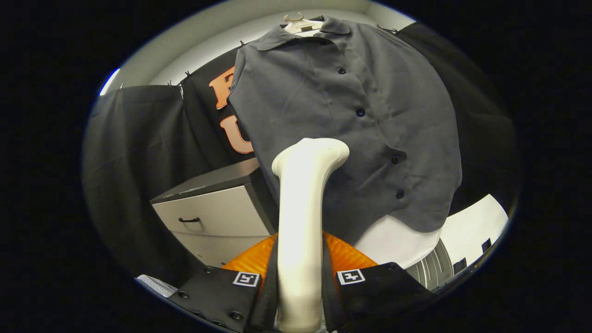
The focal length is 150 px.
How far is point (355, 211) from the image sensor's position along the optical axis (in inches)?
9.86

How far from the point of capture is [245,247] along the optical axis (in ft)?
1.140

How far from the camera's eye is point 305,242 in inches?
3.71

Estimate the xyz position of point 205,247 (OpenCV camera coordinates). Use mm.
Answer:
(-339, 308, 397)

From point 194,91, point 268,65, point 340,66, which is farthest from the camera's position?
point 194,91

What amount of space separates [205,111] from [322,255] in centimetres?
124.4

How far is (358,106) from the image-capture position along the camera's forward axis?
217 millimetres

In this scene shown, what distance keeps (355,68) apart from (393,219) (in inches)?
13.31

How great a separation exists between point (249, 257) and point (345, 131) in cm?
23.6

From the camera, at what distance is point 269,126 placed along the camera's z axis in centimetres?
23.9

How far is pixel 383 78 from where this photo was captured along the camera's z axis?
189mm

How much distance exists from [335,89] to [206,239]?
565 mm

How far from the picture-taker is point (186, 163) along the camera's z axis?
840mm

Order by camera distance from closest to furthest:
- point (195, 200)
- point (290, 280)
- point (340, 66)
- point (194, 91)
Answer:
point (290, 280) < point (340, 66) < point (195, 200) < point (194, 91)

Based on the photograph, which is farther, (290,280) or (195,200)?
(195,200)

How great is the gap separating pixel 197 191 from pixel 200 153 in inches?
34.13

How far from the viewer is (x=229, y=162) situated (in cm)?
104.6

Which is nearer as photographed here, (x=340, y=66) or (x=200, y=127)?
(x=340, y=66)

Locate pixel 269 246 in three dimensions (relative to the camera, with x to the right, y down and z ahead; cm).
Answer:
(-2.5, 7.0, 10.9)

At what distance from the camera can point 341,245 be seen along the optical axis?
0.106 m

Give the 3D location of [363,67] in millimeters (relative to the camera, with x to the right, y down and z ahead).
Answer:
(117, -222, 192)

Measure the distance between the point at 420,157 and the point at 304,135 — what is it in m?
0.215
